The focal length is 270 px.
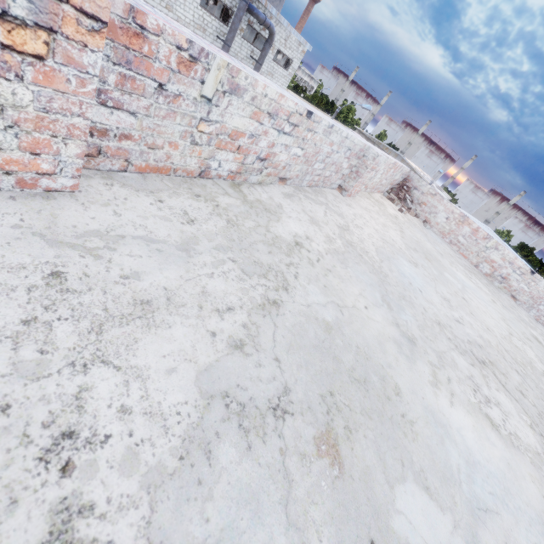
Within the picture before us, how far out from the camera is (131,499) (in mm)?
728

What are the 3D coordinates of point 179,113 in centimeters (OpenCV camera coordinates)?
(-55, -95, 163)

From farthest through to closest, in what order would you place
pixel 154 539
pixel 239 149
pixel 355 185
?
pixel 355 185
pixel 239 149
pixel 154 539

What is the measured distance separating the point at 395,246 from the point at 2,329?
4.35m

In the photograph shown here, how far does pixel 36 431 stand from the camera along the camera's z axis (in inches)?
28.2

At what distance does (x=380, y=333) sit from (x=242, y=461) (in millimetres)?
1477

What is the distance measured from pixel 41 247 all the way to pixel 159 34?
110cm

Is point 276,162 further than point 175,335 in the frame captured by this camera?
Yes

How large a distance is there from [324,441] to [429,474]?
67 cm

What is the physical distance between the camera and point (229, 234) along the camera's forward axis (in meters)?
1.86

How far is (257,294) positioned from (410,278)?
8.70 ft

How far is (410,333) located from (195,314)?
1935 millimetres

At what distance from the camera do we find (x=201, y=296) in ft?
4.42

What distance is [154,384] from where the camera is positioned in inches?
37.5

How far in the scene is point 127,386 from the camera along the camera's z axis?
2.97 feet

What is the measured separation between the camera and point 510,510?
1525mm

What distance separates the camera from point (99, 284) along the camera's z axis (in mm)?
1096

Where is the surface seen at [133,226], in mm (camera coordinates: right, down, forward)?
(-720, -237, 1417)

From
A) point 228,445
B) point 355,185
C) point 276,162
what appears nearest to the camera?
point 228,445

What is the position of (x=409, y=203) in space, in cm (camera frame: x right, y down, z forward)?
(380, -189, 753)

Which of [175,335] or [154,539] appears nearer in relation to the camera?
[154,539]

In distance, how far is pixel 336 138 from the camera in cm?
321

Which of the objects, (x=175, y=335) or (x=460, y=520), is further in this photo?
(x=460, y=520)
